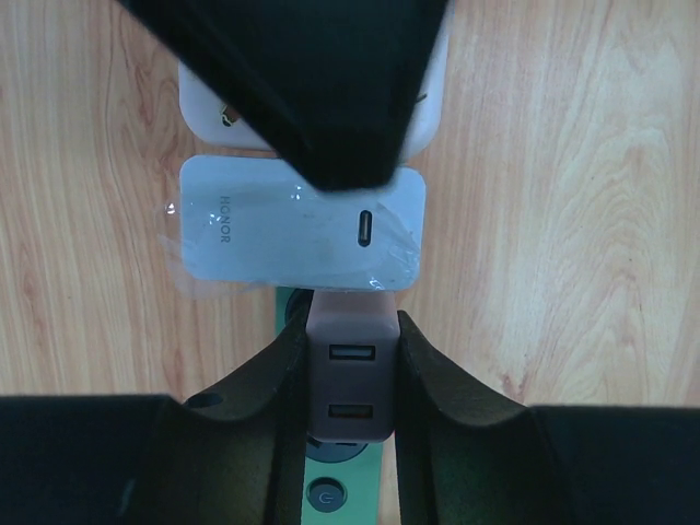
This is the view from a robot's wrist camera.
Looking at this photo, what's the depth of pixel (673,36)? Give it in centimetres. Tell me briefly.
Pixel (673,36) has a depth from the camera of 15.3 cm.
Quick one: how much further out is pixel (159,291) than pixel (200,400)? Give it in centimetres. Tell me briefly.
The distance from the camera to pixel (159,291) exceeds that to pixel (200,400) by 12.9 cm.
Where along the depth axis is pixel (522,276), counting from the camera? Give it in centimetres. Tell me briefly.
The z-distance from the camera to pixel (522,276) is 18.1 cm.
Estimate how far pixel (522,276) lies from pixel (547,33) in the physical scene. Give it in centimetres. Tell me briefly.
The distance of pixel (547,33) from pixel (522,276) is about 9.4 cm.
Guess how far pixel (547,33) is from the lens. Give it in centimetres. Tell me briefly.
Pixel (547,33) has a depth from the camera of 15.8 cm.
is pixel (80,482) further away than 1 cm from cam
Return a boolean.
true
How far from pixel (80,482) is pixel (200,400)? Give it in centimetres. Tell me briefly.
Pixel (80,482) lies at a distance from pixel (200,400) of about 4.5 cm.
